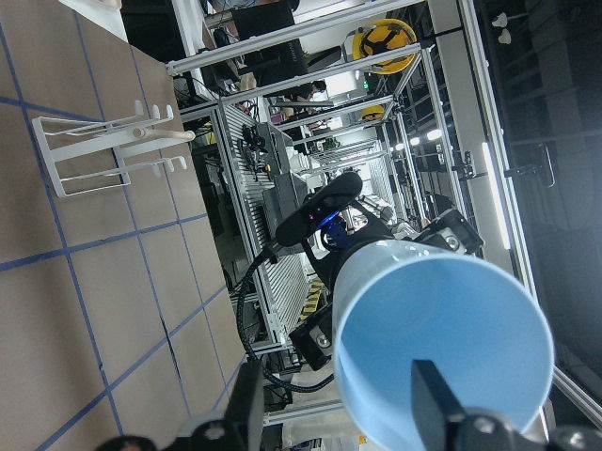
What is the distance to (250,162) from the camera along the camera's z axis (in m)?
2.308

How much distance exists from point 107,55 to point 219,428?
3.550ft

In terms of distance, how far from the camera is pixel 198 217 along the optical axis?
4.346 feet

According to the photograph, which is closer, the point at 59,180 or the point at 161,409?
the point at 59,180

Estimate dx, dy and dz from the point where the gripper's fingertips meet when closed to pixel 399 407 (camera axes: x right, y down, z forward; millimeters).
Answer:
(38, 38, 71)

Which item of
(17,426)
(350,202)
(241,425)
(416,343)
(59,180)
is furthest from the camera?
(59,180)

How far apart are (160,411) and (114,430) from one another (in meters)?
0.154

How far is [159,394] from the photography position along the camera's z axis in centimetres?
87.8

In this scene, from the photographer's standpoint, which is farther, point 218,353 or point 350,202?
point 218,353

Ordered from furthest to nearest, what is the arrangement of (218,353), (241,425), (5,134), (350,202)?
(218,353) > (5,134) > (350,202) > (241,425)

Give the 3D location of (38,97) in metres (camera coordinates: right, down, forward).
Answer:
(-0.439, -0.215, 0.719)

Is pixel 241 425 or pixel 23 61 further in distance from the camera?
pixel 23 61

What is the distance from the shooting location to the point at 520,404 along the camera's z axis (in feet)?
0.685

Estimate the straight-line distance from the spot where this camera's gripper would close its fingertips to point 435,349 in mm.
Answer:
123

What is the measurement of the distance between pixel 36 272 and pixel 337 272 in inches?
19.74

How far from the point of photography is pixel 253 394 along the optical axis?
132mm

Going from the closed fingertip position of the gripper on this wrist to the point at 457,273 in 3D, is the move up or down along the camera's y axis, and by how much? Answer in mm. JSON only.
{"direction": "up", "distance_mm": 30}

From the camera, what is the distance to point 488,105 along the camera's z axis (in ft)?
5.006

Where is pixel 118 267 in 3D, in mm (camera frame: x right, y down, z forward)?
(-357, 77, 839)

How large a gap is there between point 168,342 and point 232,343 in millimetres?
422

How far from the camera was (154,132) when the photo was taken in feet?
2.359

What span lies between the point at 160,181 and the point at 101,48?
0.330 m

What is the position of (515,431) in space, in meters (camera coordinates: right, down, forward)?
(0.054, 0.052, 0.111)

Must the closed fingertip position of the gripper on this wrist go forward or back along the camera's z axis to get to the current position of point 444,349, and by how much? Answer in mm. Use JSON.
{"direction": "forward", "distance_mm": 97}

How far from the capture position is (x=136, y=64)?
45.18 inches

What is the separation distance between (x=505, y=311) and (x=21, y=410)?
23.31 inches

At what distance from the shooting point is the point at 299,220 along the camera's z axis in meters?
0.380
